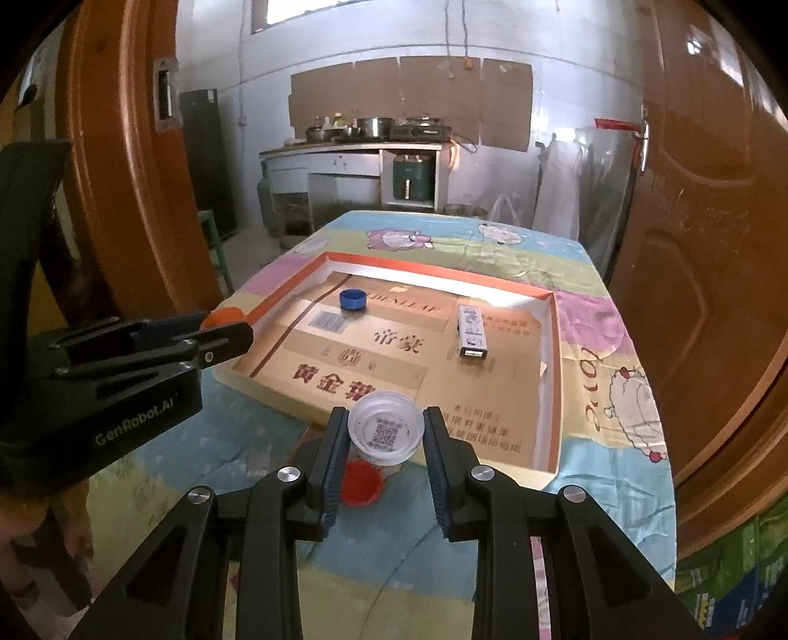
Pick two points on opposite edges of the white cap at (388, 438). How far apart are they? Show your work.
Real size ≈ 3.0 cm
Opposite edges: (378, 391), (395, 464)
Apparent size = √((395 - 378)² + (464 - 391)²) = 75 px
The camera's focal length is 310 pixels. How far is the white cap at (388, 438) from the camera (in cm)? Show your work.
Distance = focal length · real size / apparent size = 310 · 3.0 / 75 = 12.4 cm
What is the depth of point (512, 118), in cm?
148.8
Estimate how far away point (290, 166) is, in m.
1.677
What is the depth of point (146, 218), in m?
0.237
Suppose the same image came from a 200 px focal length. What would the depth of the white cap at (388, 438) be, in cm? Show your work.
Distance = focal length · real size / apparent size = 200 · 3.0 / 75 = 8.0 cm
